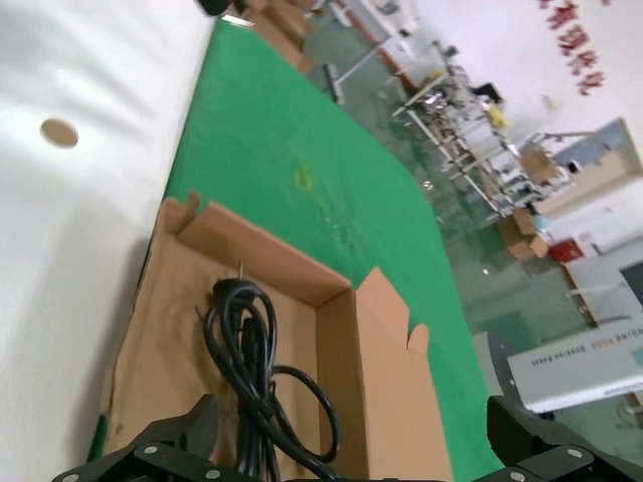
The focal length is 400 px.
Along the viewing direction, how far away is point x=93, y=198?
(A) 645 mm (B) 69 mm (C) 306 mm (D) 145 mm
(C)
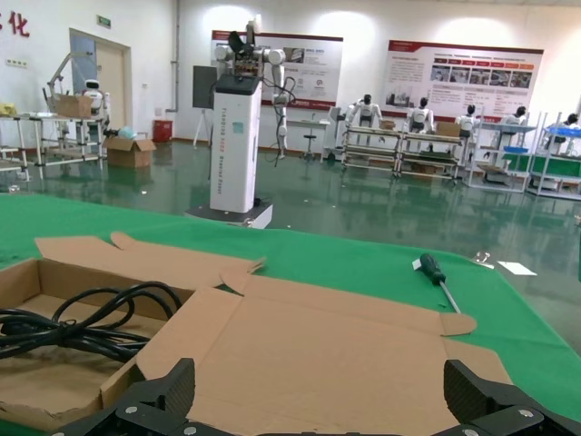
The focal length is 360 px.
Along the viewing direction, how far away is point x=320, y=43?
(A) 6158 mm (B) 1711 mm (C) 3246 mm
(A)
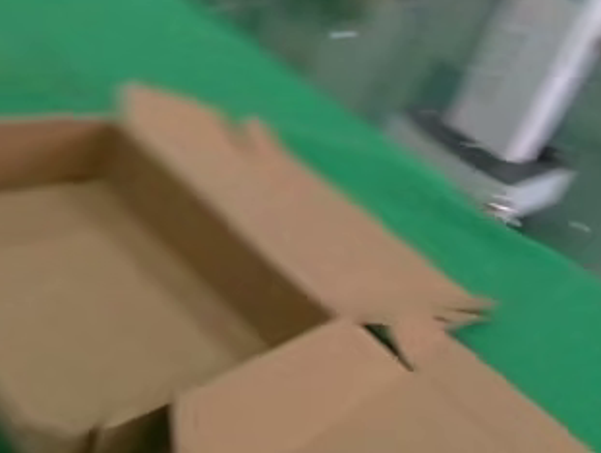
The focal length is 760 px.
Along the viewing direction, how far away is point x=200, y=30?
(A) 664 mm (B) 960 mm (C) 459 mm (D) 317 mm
(B)
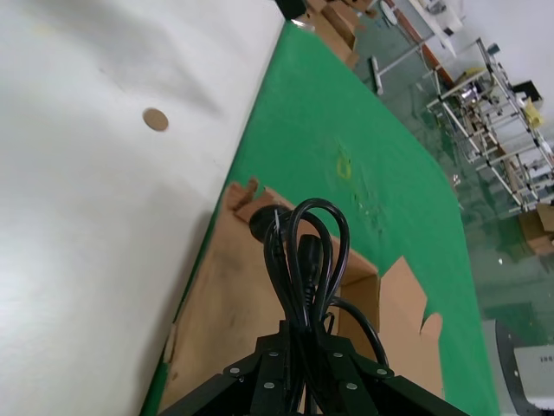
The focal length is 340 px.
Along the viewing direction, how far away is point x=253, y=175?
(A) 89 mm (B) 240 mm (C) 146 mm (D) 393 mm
(D)
